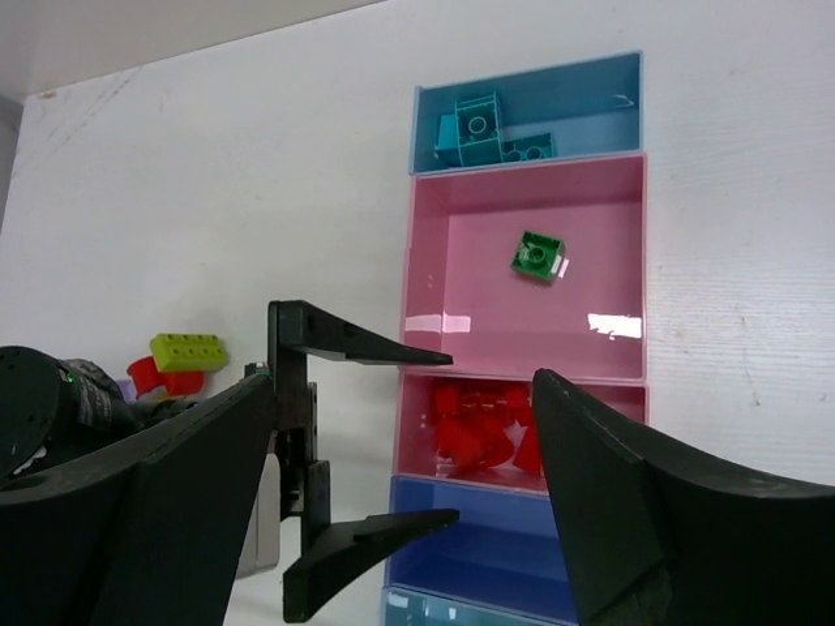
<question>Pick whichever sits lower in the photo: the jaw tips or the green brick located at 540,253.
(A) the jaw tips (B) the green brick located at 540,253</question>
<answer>(A) the jaw tips</answer>
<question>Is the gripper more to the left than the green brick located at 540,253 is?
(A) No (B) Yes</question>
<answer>(B) Yes</answer>
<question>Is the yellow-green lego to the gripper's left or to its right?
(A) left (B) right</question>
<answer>(A) left</answer>
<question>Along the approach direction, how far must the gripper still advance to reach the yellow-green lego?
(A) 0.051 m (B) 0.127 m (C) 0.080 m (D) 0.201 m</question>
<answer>(D) 0.201 m</answer>
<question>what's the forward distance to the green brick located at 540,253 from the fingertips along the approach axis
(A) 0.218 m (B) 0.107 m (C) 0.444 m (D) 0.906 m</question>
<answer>(A) 0.218 m</answer>
